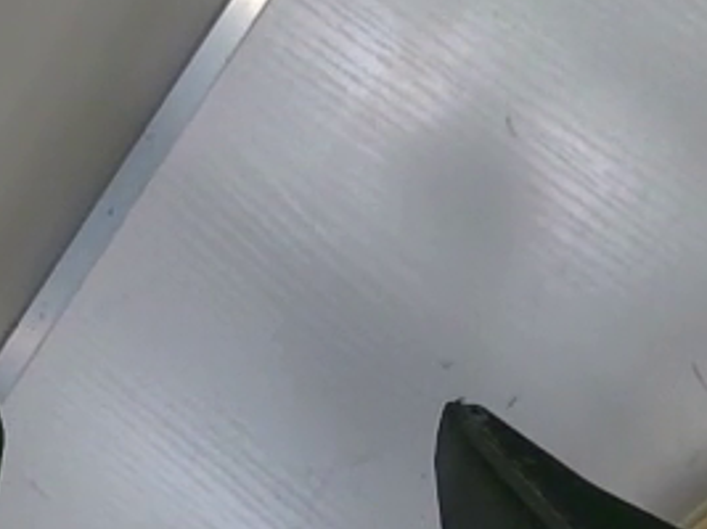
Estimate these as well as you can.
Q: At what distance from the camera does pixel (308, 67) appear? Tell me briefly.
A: Depth: 32.6 centimeters.
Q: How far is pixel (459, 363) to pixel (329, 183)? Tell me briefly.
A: The distance is about 7.0 centimeters.
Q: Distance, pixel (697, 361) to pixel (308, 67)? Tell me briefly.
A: I get 14.8 centimeters.
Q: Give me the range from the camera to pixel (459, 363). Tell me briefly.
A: Its depth is about 33.1 centimeters.
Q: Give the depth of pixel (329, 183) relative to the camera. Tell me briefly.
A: I'd estimate 32.9 centimeters.
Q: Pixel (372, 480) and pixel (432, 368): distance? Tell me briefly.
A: Best guess: 4.2 centimeters.
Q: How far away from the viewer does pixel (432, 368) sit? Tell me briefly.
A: Estimated at 33.2 centimeters.
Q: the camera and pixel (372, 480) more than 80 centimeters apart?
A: No
